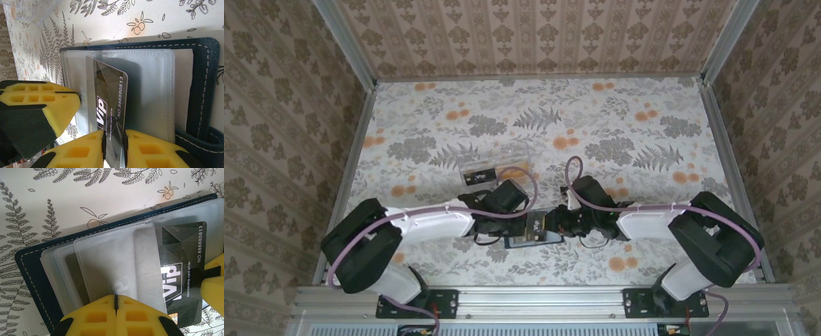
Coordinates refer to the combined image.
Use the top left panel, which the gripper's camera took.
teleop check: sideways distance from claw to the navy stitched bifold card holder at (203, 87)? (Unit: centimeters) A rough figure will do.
Right: 4 cm.
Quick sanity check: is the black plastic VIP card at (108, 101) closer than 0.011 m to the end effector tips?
No.
